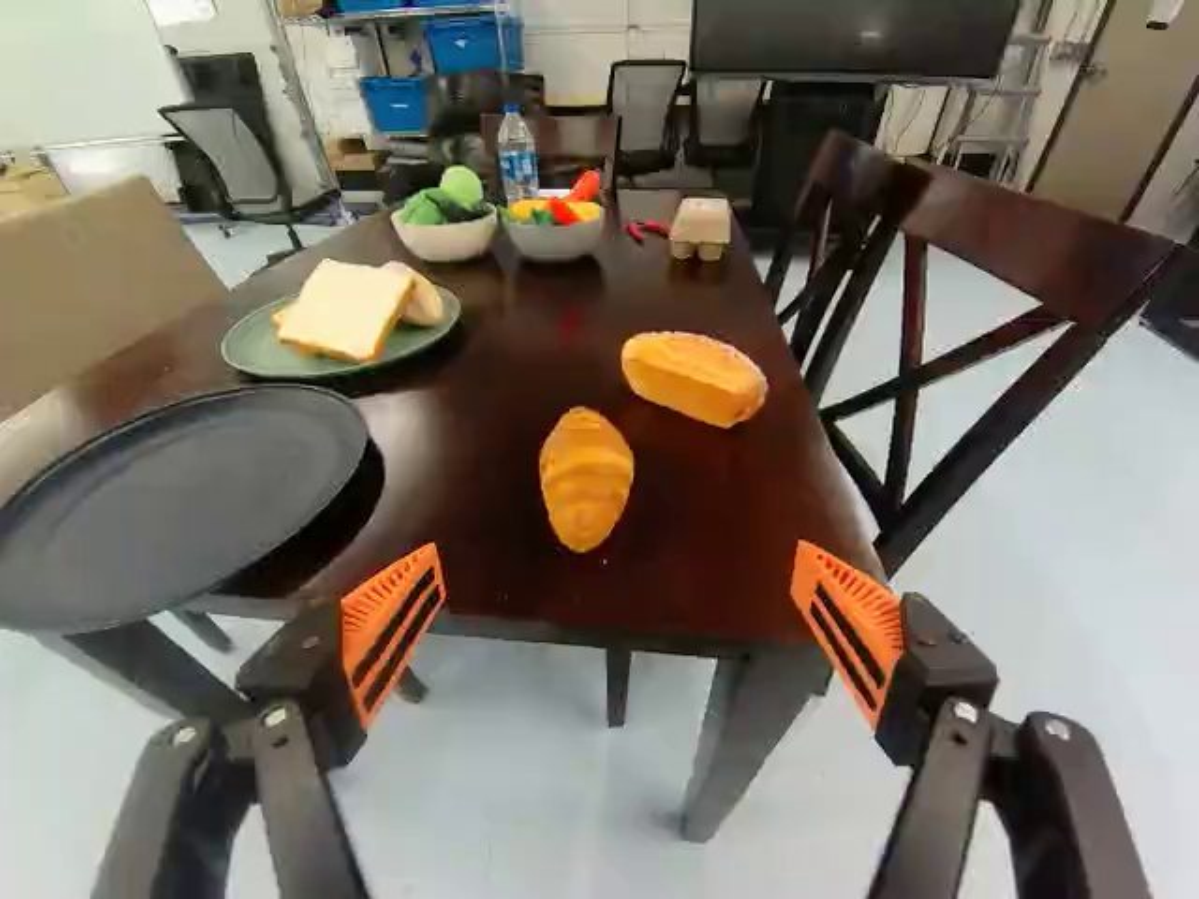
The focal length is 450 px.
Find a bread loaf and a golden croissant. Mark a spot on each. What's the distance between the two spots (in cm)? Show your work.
Bread loaf: at (695, 377), depth ≈ 37.3 cm
Golden croissant: at (587, 478), depth ≈ 29.4 cm
Offset across the image ≈ 11.8 cm
Depth offset = 37.3 − 29.4 = 7.9 cm
Total distance = √(offset across the image² + depth offset²) = √(11.8² + 7.9²) = 14.2 cm
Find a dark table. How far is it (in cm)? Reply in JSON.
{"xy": [486, 420], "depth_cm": 40.5}
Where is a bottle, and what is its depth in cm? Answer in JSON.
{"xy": [518, 156], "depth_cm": 71.9}
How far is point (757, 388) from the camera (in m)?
0.365
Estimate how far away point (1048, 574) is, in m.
1.089
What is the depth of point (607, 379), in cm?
45.6
